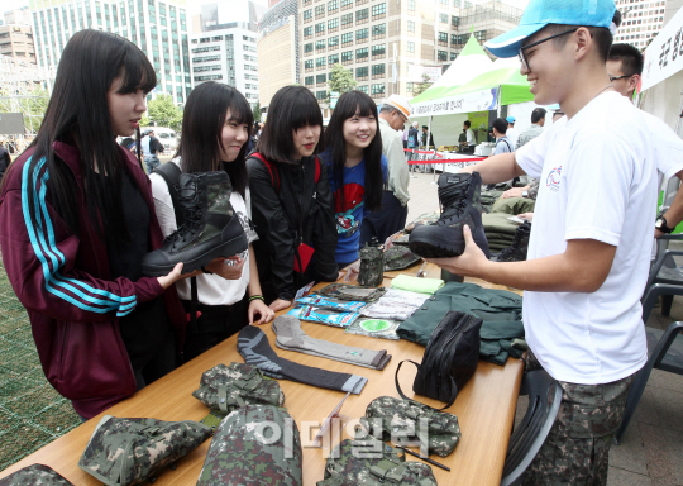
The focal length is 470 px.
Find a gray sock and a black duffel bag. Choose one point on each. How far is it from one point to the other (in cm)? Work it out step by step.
Gray sock: at (290, 368), depth ≈ 121.3 cm
Black duffel bag: at (447, 358), depth ≈ 109.8 cm
Offset across the image ≈ 38.3 cm
Depth offset = 121.3 − 109.8 = 11.5 cm
Total distance = √(offset across the image² + depth offset²) = √(38.3² + 11.5²) = 40.0 cm
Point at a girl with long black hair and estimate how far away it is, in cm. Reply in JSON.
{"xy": [208, 155], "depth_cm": 137.3}
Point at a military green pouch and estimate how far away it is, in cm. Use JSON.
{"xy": [412, 424], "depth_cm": 98.6}
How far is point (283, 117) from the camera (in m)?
1.66
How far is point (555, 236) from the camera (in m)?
1.00
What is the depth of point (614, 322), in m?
0.96
